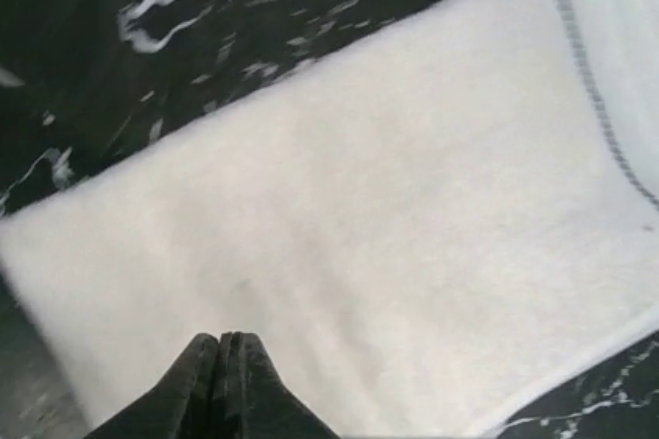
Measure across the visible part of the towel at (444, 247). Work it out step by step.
Physical size: about 14.9 cm
Endpoints: (346, 49), (522, 405)
Apparent size = sqrt((522 - 346)^2 + (405 - 49)^2) = 397 px
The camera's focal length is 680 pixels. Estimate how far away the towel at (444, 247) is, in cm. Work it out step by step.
Depth = focal length * physical size / apparent size = 680 * 14.9 / 397 = 25.5 cm
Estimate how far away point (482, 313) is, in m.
0.248
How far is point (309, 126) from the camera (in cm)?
24.5
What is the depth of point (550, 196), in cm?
25.5
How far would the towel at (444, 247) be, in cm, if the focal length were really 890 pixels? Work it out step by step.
Depth = focal length * physical size / apparent size = 890 * 14.9 / 397 = 33.4 cm
